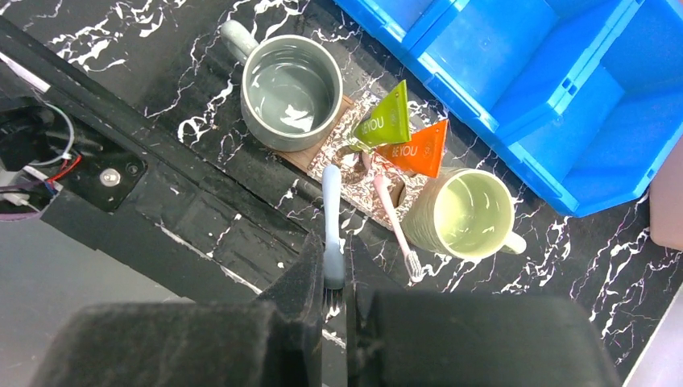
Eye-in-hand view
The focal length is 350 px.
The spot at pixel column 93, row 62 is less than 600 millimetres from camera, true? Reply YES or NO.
YES.
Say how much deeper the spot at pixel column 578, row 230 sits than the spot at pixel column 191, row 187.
Approx. 107 millimetres.
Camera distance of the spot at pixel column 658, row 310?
Approx. 550 millimetres.
